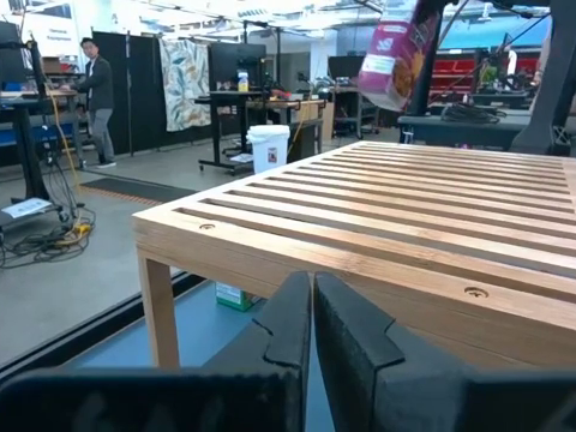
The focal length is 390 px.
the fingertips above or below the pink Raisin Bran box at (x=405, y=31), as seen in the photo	below
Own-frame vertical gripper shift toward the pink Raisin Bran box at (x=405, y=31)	up
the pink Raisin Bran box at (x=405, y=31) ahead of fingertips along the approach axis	0.378 m
